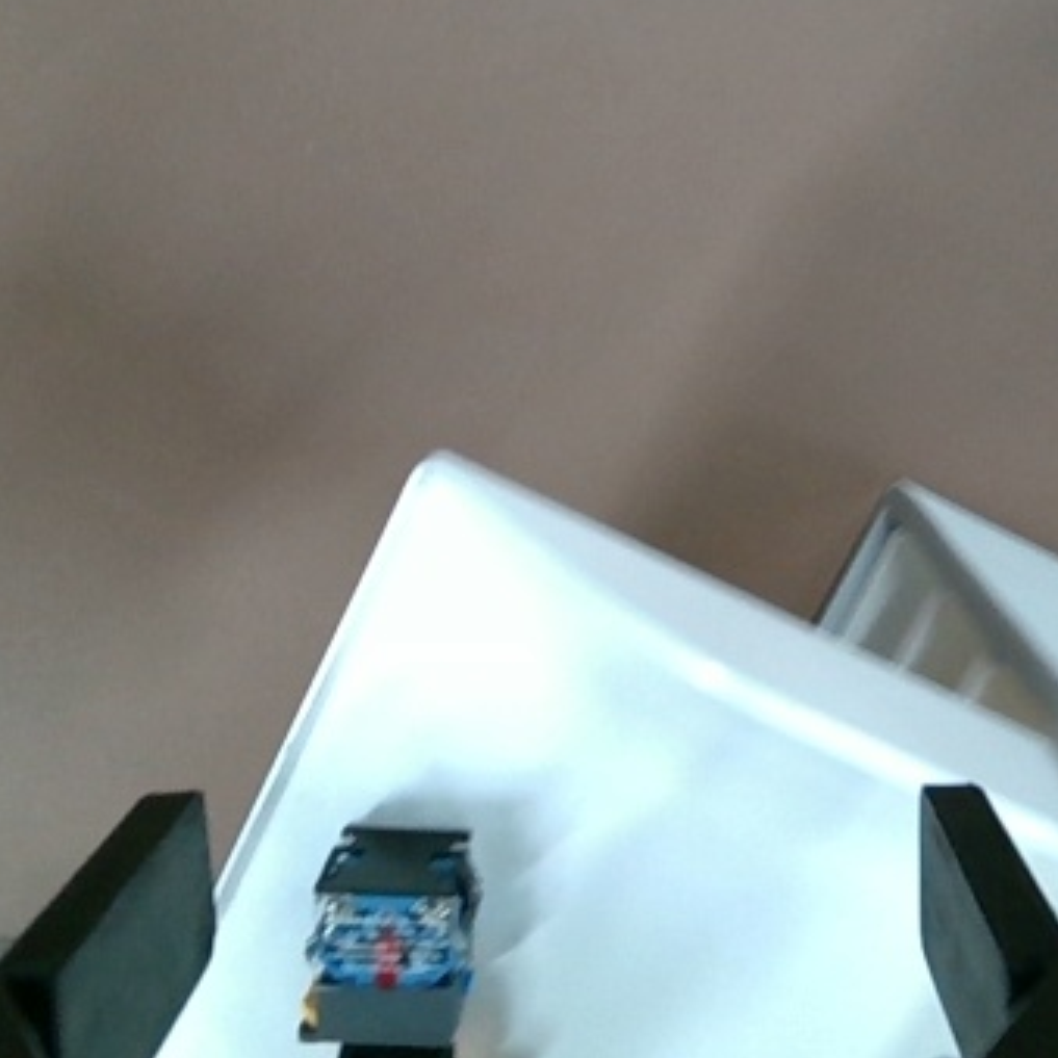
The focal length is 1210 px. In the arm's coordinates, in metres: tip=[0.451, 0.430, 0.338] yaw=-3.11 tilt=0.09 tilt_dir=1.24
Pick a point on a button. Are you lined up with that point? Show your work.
Button: pixel (391, 940)
Spot straight below the gripper: (600, 576)
Gap right in the picture: about -0.050 m
Gap up in the picture: about -0.090 m
Picture right, in the arm's axes = (cos(yaw), sin(yaw)) = (cos(-3.11), sin(-3.11)) = (-1.000, -0.032)
Picture up, in the arm's axes = (-sin(yaw), cos(yaw)) = (0.032, -1.000)
Move = gap right * picture right + gap up * picture up = -0.050 * (-1.000, -0.032) + (-0.090) * (0.032, -1.000) = (0.047, 0.092) m
Target = tip + move = (0.451, 0.430) + (0.047, 0.092) = (0.498, 0.522) m
Distance to move = sqrt(0.047^2 + 0.092^2) = 0.103 m
Lined up (within 0.02 m)? 0.103 >= 0.02, so no
